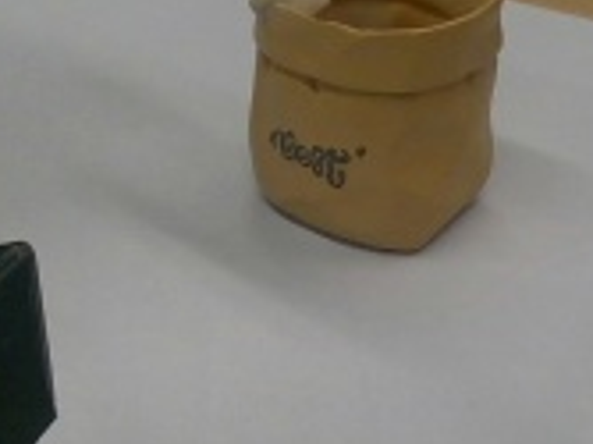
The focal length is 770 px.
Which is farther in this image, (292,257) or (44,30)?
(44,30)

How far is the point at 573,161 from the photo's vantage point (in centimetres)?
29.4

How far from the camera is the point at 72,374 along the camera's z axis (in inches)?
8.73

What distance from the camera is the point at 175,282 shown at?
9.93 inches

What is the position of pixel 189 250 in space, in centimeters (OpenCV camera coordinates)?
(-3.5, 1.0, 26.6)

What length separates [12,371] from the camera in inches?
3.18

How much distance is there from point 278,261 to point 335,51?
7.4cm

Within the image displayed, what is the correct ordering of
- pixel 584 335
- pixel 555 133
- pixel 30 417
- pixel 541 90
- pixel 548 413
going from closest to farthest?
pixel 30 417
pixel 548 413
pixel 584 335
pixel 555 133
pixel 541 90

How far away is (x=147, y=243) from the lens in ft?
0.887

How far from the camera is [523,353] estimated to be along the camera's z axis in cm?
21.4

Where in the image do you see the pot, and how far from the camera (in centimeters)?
(374,118), 22.7 centimeters

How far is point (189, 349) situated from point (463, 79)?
0.368 ft

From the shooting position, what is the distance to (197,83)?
37.3 cm

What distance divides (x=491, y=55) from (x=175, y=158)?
0.458 feet

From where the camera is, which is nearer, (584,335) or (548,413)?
(548,413)

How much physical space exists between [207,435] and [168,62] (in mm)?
241

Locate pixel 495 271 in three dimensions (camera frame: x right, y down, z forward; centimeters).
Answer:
(6.4, 1.6, 24.4)

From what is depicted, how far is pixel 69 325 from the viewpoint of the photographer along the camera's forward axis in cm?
23.9
